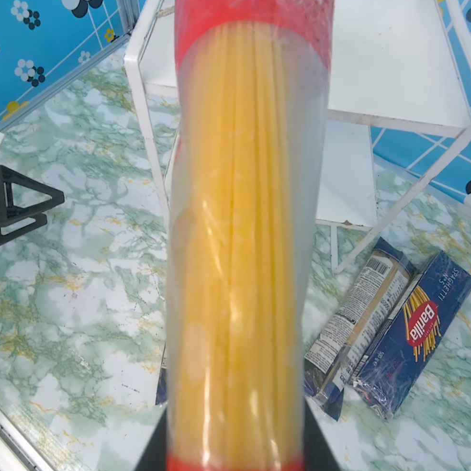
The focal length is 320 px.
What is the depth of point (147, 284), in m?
0.531
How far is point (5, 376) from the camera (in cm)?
45.8
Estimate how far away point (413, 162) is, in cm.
67.6
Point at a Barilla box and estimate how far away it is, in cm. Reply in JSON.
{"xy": [392, 364], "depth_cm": 45.5}
